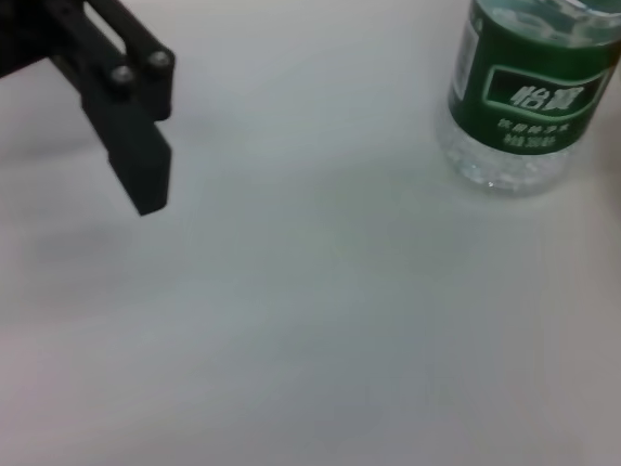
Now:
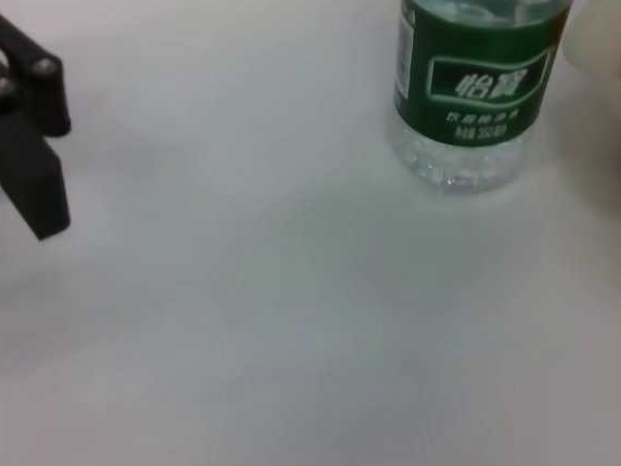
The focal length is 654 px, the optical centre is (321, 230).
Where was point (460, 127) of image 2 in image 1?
[509, 134]
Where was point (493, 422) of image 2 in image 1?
[505, 416]
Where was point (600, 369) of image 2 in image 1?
[613, 380]
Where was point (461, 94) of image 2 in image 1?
[516, 104]
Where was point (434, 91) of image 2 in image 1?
[490, 97]
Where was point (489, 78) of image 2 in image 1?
[546, 91]
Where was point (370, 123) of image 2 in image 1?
[421, 117]
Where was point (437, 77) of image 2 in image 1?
[495, 85]
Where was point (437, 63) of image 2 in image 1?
[497, 71]
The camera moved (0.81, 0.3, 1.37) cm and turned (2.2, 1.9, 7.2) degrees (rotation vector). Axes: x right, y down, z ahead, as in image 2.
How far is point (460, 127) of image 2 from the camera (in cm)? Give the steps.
Same point in image 1: (509, 134)
Lens distortion: small
With the camera's turn undone = (509, 134) rotated by (-2.2, -1.9, -7.2) degrees = (473, 139)
Parallax in x = 473 - 460 = 13 px
Pixels from centre = 473 - 321 = 152 px
Depth = (focal length × move right - pixels from centre × move ahead) / parallax = (654 × 0.81 - 152 × 1.37) / 13 = (529.74 - 208.24) / 13 = 321.5 / 13 = 24.7 cm
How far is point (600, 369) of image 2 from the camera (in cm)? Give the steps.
Same point in image 1: (613, 380)
Lens distortion: small
With the camera's turn undone = (613, 380) rotated by (-2.2, -1.9, -7.2) degrees = (608, 368)
Parallax in x = 608 - 600 = 8 px, too small to triangulate
Estimated depth ≈ 22.7 cm
